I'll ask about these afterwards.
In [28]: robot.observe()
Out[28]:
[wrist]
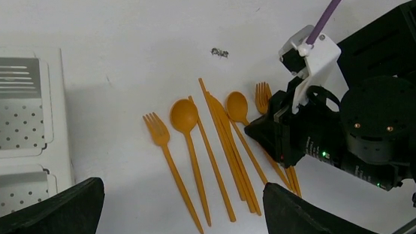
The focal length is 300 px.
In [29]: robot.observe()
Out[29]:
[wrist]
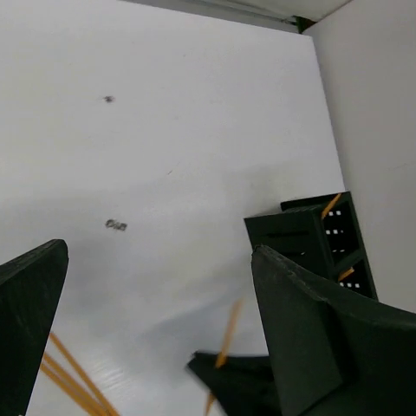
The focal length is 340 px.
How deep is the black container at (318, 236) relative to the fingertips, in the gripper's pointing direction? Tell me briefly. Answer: 18.4 cm from the fingertips.
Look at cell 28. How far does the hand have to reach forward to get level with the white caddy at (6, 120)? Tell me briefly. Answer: 14.5 cm more.
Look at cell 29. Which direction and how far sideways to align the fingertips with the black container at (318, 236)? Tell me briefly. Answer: 20.3 cm right, more or less.
